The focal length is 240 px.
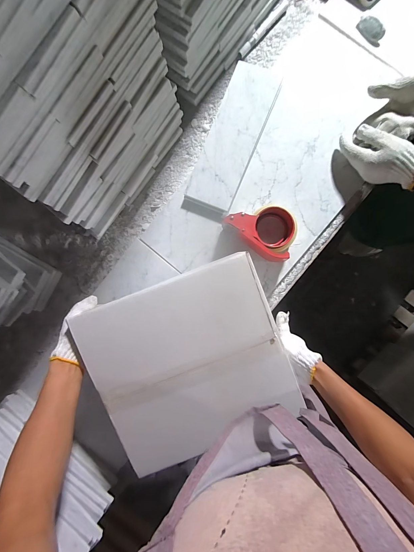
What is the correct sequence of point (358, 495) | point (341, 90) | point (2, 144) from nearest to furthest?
point (358, 495) → point (2, 144) → point (341, 90)

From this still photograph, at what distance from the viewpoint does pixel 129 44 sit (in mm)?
359

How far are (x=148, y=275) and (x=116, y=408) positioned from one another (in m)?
0.27

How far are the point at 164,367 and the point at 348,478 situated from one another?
0.31 m

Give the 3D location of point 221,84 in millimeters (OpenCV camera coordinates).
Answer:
(33, -440, 575)

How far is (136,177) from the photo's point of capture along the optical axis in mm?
534

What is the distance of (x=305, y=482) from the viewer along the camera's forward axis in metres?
0.21

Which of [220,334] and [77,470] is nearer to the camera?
[220,334]

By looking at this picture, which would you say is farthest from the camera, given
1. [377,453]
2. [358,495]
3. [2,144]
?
[377,453]

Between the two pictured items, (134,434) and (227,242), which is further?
(227,242)

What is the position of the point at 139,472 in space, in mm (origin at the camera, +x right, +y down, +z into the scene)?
(-122, 356, 436)

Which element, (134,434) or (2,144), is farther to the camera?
(134,434)

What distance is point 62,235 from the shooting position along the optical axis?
23.73 inches

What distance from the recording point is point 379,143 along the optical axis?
17.54 inches

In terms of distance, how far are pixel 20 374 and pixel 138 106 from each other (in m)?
0.66

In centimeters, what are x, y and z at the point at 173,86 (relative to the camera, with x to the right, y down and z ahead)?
(-6.1, -35.4, 47.0)

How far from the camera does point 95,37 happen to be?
320 mm

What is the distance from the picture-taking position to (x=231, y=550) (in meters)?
0.17

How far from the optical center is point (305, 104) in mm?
535

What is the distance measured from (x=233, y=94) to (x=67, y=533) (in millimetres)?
907

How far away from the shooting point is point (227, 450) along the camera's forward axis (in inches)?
11.55

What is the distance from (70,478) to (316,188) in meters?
0.81

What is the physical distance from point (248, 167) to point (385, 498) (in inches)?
21.40
